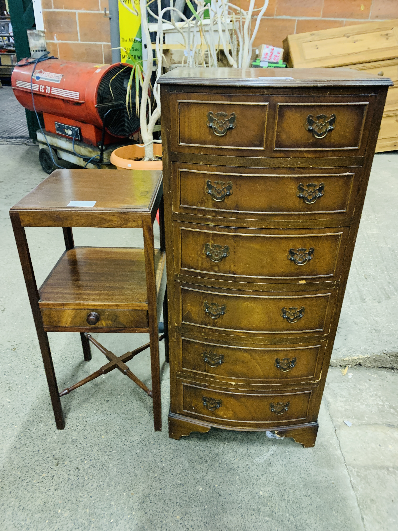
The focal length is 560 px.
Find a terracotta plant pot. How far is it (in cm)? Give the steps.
Pixel: (134, 153)
Endpoints: (110, 157), (161, 156)
Span in pixels = √((161 − 110)² + (157 − 156)²) = 51 px
Real span ≈ 27.9 cm
Distance from the camera = focal length × real span ÷ span in pixels = 560 × 27.9 ÷ 51 = 306.4 cm
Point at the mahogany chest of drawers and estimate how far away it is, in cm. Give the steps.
Pixel: (259, 238)
Endpoints: (238, 429), (278, 73)
Span in pixels = √((278 − 238)² + (429 − 73)²) = 358 px
Real span ≈ 102.3 cm
Distance from the camera = focal length × real span ÷ span in pixels = 560 × 102.3 ÷ 358 = 160.0 cm
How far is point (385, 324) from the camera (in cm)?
237.0
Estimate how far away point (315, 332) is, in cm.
175.1
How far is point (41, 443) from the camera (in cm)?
192.6
